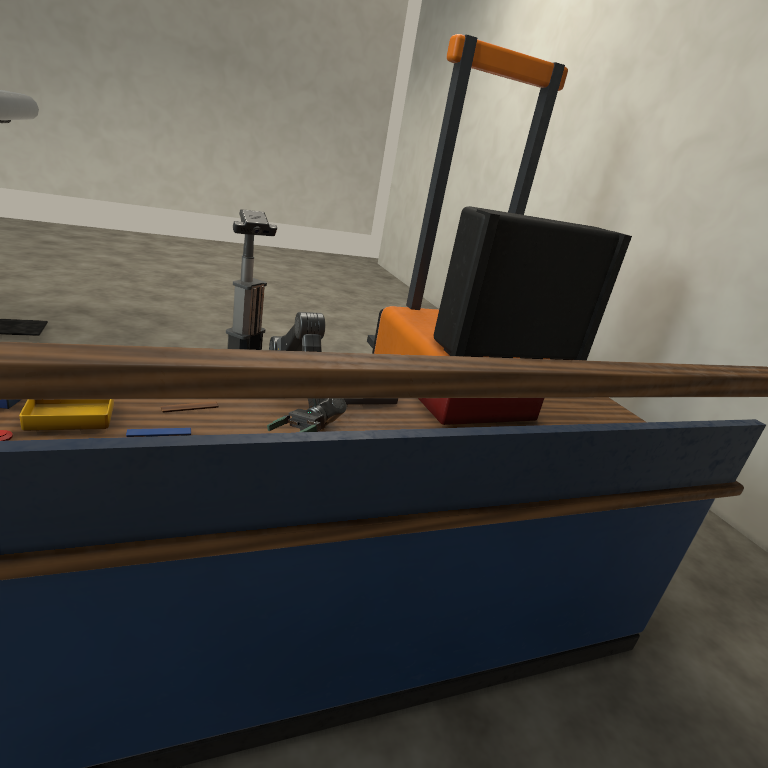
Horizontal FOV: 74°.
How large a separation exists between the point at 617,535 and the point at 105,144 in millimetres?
11610

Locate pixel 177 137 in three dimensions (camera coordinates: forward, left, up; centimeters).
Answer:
(1035.0, 422.3, 504.2)

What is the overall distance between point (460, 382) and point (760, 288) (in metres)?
3.119

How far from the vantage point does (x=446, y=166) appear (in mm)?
3496

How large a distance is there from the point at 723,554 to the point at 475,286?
2237 millimetres

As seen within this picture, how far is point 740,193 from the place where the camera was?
3.359 metres

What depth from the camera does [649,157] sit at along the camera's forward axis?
401.1 centimetres

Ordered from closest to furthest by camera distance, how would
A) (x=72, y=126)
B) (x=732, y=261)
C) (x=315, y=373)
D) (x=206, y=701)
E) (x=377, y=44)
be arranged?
(x=315, y=373), (x=206, y=701), (x=732, y=261), (x=72, y=126), (x=377, y=44)

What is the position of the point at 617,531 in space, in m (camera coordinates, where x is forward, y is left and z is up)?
(1.824, -0.842, -0.532)

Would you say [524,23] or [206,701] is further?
[524,23]

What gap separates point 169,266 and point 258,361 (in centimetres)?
653.1

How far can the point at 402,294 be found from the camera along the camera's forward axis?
762.6 cm

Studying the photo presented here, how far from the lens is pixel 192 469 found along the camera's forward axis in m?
1.108

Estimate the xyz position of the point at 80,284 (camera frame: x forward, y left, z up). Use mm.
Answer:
(5504, 3301, 1082)

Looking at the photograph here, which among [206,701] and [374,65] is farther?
[374,65]

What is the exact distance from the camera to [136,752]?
1480 millimetres

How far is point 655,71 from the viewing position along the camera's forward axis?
3.966m

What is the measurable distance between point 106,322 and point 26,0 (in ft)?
26.647

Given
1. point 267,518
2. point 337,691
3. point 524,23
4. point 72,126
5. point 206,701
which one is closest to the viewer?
point 267,518

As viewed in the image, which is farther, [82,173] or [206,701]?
[82,173]

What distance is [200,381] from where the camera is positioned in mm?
942

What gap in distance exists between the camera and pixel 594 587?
1.943 meters

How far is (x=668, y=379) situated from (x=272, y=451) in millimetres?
1077
